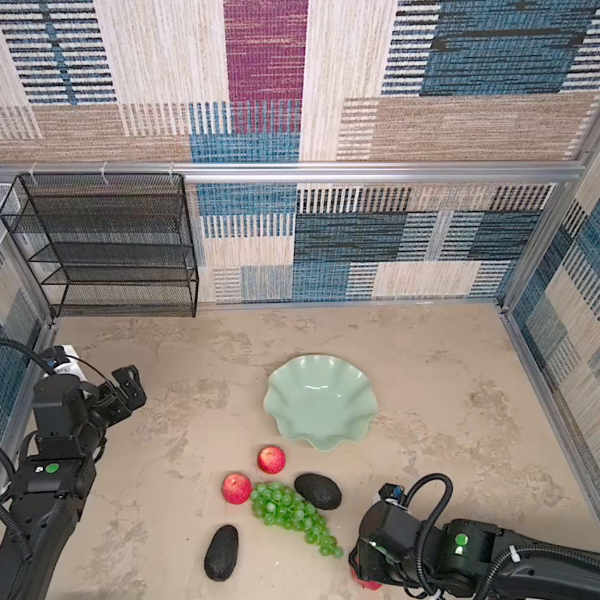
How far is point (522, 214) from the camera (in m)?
1.08
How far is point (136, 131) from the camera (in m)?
0.91
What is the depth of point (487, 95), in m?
0.88
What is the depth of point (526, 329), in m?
1.21
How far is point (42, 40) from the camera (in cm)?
78.7
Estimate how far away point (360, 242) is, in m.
1.14
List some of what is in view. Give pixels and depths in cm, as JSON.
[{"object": "black wire mesh shelf", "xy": [89, 244], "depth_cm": 112.5}]
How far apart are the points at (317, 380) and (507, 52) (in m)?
0.68
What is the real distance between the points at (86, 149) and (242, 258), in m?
0.41
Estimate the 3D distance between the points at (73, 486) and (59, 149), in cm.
68.7
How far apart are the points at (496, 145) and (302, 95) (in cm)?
40.3
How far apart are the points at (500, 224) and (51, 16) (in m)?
0.97
